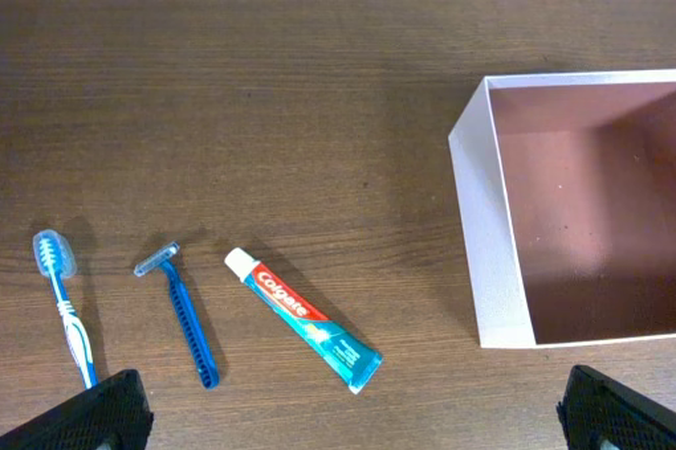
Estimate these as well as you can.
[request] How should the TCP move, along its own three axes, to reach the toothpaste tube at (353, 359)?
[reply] Left by 0.4 cm / down by 15.6 cm / forward by 18.5 cm
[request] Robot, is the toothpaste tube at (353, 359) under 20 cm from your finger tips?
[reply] No
